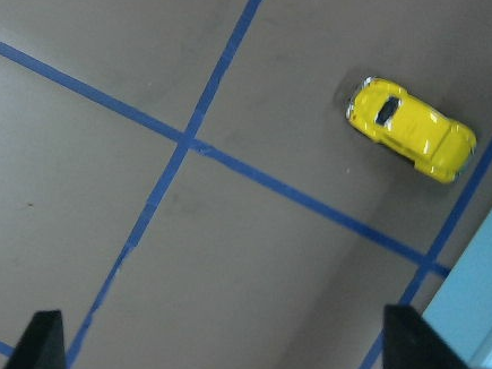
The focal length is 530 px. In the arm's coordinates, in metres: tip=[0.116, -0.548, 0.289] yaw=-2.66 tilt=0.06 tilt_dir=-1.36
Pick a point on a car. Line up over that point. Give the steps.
Car: at (394, 118)
Going straight down, the gripper lands at: (190, 179)
Error right in the picture ≈ 0.159 m
Error up in the picture ≈ 0.050 m
Picture right, in the arm's axes = (cos(yaw), sin(yaw)) = (cos(-2.66), sin(-2.66)) = (-0.886, -0.463)
Picture up, in the arm's axes = (-sin(yaw), cos(yaw)) = (0.463, -0.886)
Move = error right × picture right + error up × picture up = 0.159 × (-0.886, -0.463) + 0.050 × (0.463, -0.886) = (-0.118, -0.118) m
New position = tip + move = (0.116, -0.548) + (-0.118, -0.118) = (-0.002, -0.666) m
Distance to move = √((-0.118)² + (-0.118)²) = 0.167 m
Lined up to begin with (within 0.02 m)? 0.167 ≥ 0.02, so no
